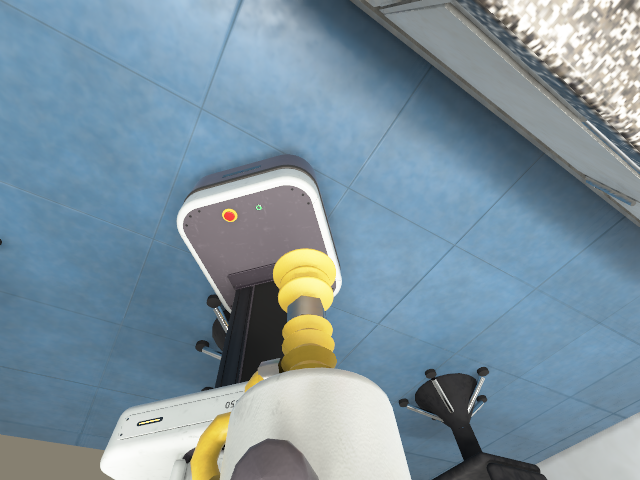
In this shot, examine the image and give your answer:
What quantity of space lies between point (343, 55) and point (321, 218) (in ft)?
1.717

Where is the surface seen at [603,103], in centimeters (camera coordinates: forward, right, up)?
(31.9, 28.8, 13.9)

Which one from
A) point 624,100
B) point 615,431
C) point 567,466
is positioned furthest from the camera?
point 567,466

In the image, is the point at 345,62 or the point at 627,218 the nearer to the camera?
the point at 345,62

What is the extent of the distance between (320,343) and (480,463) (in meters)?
2.016

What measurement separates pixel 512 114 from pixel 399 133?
35.5cm

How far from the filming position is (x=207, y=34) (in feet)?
3.098

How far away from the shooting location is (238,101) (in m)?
1.053

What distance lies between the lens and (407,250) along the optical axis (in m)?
1.457

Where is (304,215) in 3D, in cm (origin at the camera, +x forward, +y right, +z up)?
(102.8, -5.1, 8.0)

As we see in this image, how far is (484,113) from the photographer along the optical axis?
1133 mm

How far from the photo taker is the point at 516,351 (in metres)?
1.964

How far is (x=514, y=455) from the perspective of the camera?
2.866m

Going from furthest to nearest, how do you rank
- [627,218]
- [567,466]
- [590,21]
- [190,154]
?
[567,466] → [627,218] → [190,154] → [590,21]

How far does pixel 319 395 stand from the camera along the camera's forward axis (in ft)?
0.205

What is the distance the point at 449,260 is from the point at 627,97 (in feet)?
4.122

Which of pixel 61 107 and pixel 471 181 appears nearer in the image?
pixel 61 107

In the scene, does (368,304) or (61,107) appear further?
(368,304)

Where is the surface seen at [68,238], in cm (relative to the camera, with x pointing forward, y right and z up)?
(129.6, -104.0, 0.6)

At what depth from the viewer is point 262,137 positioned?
1.124 meters

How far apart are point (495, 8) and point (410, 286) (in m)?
1.421

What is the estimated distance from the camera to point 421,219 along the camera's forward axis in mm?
1367

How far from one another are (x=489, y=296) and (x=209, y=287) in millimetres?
1442
